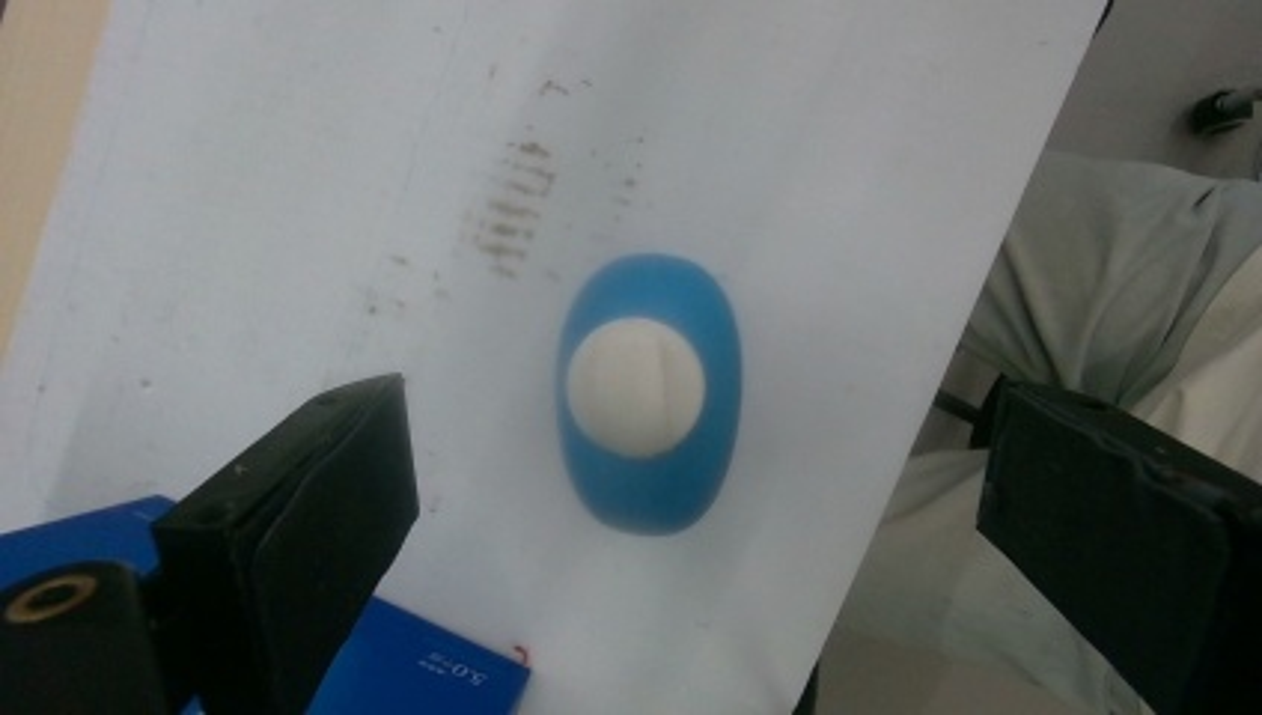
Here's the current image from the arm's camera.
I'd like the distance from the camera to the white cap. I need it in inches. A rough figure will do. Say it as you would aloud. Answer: Six inches
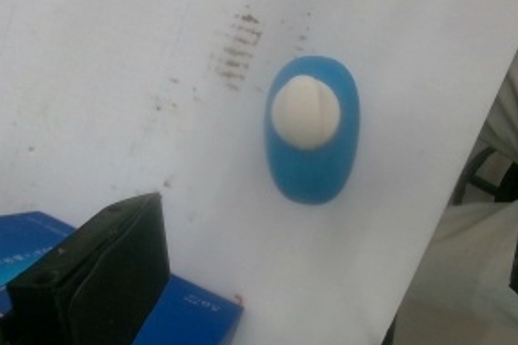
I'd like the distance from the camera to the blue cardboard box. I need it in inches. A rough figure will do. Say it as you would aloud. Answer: Thirteen inches
